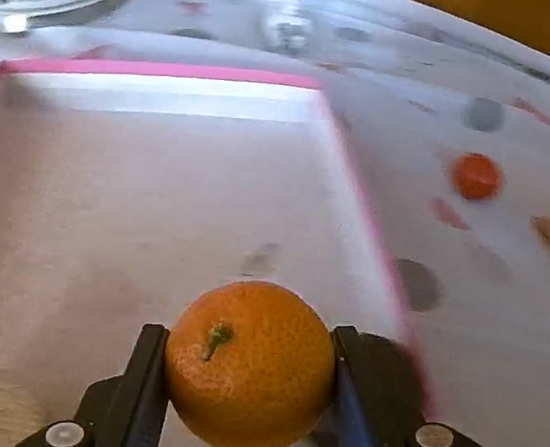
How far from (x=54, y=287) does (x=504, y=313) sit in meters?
0.206

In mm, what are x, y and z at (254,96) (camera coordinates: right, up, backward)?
(-11, 70, -277)

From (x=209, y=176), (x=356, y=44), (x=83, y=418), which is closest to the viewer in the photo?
(x=83, y=418)

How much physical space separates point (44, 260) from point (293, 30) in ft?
0.822

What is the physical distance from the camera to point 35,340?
168mm

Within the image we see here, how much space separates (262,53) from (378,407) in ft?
0.878

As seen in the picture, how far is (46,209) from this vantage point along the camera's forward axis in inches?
8.28

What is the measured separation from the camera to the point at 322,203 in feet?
0.818

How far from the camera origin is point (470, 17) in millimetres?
450

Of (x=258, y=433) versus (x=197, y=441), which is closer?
(x=258, y=433)

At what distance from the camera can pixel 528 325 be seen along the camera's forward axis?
230mm

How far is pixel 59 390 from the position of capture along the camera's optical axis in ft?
0.516

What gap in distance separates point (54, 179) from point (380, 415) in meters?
0.192

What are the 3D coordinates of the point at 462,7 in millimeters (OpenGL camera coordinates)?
(188, 210, -445)

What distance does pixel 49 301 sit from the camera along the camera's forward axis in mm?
180

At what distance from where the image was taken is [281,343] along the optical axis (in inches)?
3.94

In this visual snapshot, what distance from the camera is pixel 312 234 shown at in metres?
0.234

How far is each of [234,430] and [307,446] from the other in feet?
0.260

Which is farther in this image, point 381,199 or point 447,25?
point 447,25

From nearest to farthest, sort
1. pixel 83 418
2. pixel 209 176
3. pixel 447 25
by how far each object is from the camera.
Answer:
pixel 83 418, pixel 209 176, pixel 447 25

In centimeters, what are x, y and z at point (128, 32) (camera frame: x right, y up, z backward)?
(-9.7, 12.7, -31.1)

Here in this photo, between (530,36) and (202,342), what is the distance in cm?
49.5

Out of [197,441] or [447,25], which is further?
[447,25]
